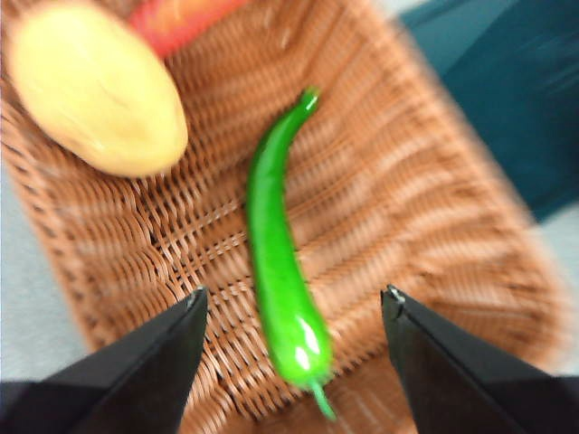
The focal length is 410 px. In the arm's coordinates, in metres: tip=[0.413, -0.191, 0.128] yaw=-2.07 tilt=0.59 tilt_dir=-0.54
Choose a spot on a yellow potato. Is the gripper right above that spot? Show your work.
Yellow potato: at (95, 91)
Going straight down, the gripper lands at: (292, 305)
Error right in the picture ≈ -0.090 m
Error up in the picture ≈ 0.096 m
Picture right, in the arm's axes = (cos(yaw), sin(yaw)) = (cos(-2.07), sin(-2.07)) = (-0.479, -0.878)
Picture up, in the arm's axes = (-sin(yaw), cos(yaw)) = (0.878, -0.479)
Move = error right × picture right + error up × picture up = -0.090 × (-0.479, -0.878) + 0.096 × (0.878, -0.479) = (0.127, 0.033) m
Target = tip + move = (0.413, -0.191) + (0.127, 0.033) = (0.540, -0.158) m
Length of the move = √(0.127² + 0.033²) = 0.131 m
Lined up (within 0.02 m)? 0.131 ≥ 0.02, so no
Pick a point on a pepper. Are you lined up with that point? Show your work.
Pepper: at (278, 263)
Going straight down, the gripper lands at: (292, 305)
Error right in the picture ≈ -0.007 m
Error up in the picture ≈ 0.022 m
Picture right, in the arm's axes = (cos(yaw), sin(yaw)) = (cos(-2.07), sin(-2.07)) = (-0.479, -0.878)
Picture up, in the arm's axes = (-sin(yaw), cos(yaw)) = (0.878, -0.479)
Move = error right × picture right + error up × picture up = -0.007 × (-0.479, -0.878) + 0.022 × (0.878, -0.479) = (0.023, -0.004) m
Target = tip + move = (0.413, -0.191) + (0.023, -0.004) = (0.436, -0.195) m
Length of the move = √(0.023² + (-0.004)²) = 0.023 m
Lined up (within 0.02 m)? 0.023 ≥ 0.02, so no
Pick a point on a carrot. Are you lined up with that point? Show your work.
Carrot: at (175, 15)
Going straight down, the gripper lands at: (292, 305)
Error right in the picture ≈ -0.064 m
Error up in the picture ≈ 0.160 m
Picture right, in the arm's axes = (cos(yaw), sin(yaw)) = (cos(-2.07), sin(-2.07)) = (-0.479, -0.878)
Picture up, in the arm's axes = (-sin(yaw), cos(yaw)) = (0.878, -0.479)
Move = error right × picture right + error up × picture up = -0.064 × (-0.479, -0.878) + 0.160 × (0.878, -0.479) = (0.171, -0.020) m
Target = tip + move = (0.413, -0.191) + (0.171, -0.020) = (0.584, -0.211) m
Length of the move = √(0.171² + (-0.020)²) = 0.172 m
Lined up (within 0.02 m)? 0.172 ≥ 0.02, so no
